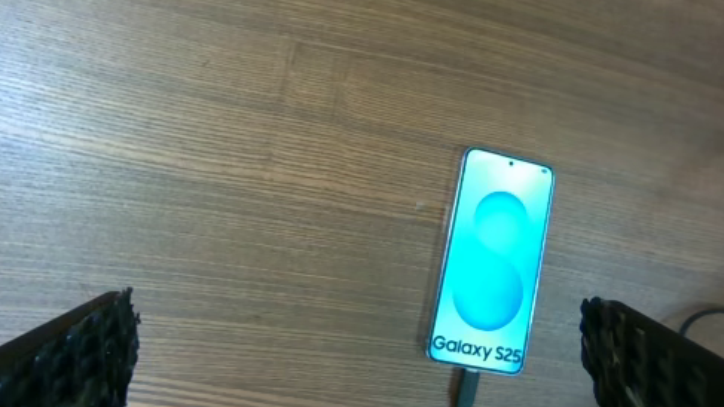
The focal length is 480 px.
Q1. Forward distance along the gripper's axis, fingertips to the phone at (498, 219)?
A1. About 8.2 inches

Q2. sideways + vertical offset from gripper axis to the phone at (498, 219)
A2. Right: 3.5 inches, down: 4.6 inches

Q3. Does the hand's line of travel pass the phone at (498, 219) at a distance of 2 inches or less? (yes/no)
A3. No

